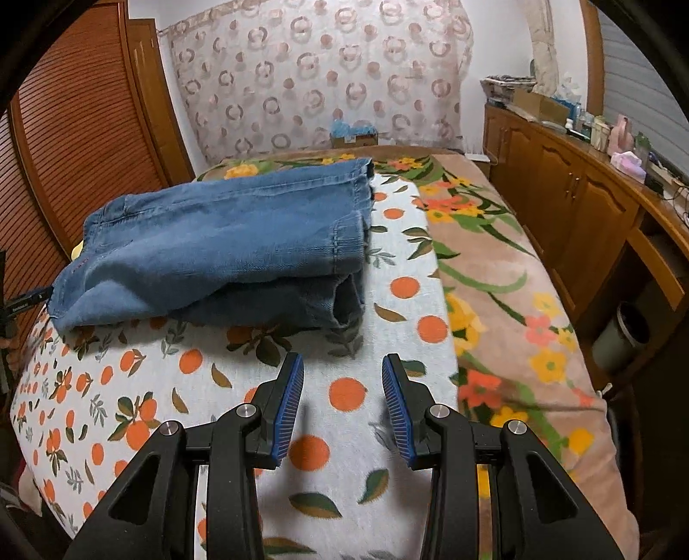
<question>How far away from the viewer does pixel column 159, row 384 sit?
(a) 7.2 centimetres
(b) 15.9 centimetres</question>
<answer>b</answer>
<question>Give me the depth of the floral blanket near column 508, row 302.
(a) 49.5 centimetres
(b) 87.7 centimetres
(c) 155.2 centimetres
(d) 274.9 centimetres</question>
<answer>a</answer>
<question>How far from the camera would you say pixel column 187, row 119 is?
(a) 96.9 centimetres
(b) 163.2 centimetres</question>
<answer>b</answer>
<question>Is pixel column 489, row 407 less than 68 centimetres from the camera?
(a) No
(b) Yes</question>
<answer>b</answer>
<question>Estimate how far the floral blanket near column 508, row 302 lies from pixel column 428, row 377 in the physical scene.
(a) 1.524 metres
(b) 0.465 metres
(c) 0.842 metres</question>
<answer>b</answer>
